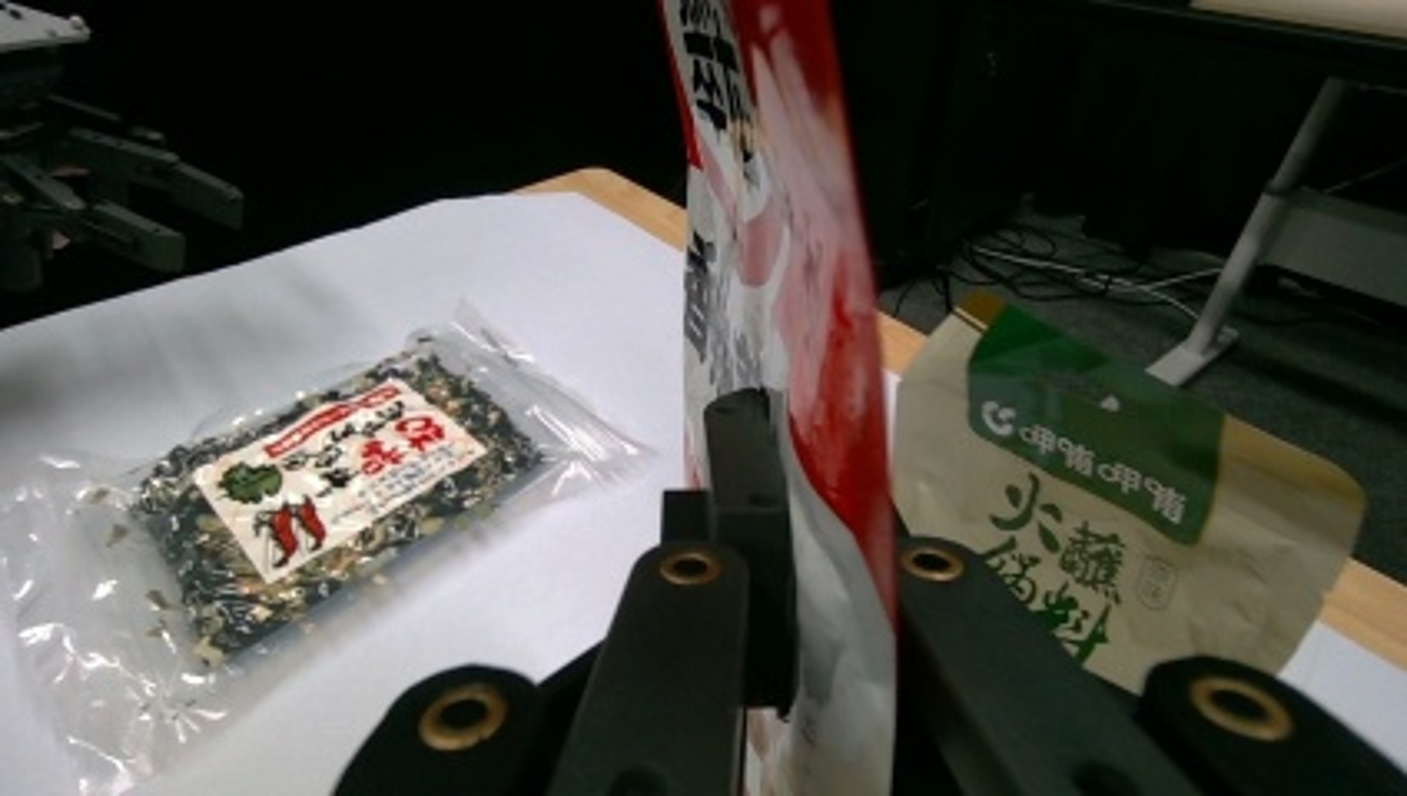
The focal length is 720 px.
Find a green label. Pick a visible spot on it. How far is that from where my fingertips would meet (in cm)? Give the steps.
Where the fingertips would meet: pixel (759, 440), depth ≈ 11.2 cm
Green label: pixel (1110, 429), depth ≈ 19.2 cm
Ahead = object depth − fingertip depth = 19.2 − 11.2 = 8.0 cm
Right of the fingertips ≈ 10.0 cm
Down from the fingertips ≈ 0.2 cm
Straight-line distance = √(ahead² + right² + down²) = √(8.0² + 10.0² + 0.2²) = 12.8 cm
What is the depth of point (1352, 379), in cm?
153.1
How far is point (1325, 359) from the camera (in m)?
1.59
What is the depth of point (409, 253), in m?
0.59
